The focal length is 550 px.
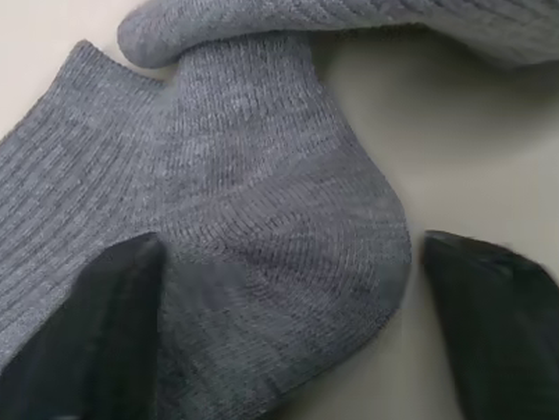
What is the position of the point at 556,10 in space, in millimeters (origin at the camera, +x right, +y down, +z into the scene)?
(35, -25, 71)

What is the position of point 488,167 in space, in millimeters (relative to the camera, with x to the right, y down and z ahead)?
(40, -8, 109)

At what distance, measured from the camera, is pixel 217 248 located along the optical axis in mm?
91

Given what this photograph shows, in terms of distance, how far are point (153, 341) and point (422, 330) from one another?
4.6 centimetres

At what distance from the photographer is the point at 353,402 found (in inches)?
3.63

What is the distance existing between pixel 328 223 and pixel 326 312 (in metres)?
0.017

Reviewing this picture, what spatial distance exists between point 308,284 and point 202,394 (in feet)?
0.077

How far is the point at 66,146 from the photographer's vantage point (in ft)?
0.395

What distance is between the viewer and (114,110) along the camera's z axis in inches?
4.91

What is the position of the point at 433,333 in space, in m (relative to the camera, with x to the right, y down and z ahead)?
(0.026, 0.021, 0.097)

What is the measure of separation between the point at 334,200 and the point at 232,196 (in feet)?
0.061

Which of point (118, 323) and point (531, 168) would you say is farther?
point (531, 168)

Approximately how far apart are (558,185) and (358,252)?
4.1 centimetres

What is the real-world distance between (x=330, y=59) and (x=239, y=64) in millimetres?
25

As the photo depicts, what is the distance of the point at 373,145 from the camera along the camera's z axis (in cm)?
11.4

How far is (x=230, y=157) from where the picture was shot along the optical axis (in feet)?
0.356

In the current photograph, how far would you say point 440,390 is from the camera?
3.63 inches

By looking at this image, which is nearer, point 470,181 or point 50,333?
point 50,333

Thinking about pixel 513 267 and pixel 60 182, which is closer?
pixel 513 267

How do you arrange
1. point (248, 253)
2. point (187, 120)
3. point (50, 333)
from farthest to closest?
1. point (187, 120)
2. point (248, 253)
3. point (50, 333)

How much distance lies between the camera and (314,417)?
3.62 inches

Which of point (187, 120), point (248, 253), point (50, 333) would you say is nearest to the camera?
point (50, 333)

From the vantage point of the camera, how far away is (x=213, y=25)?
0.105m
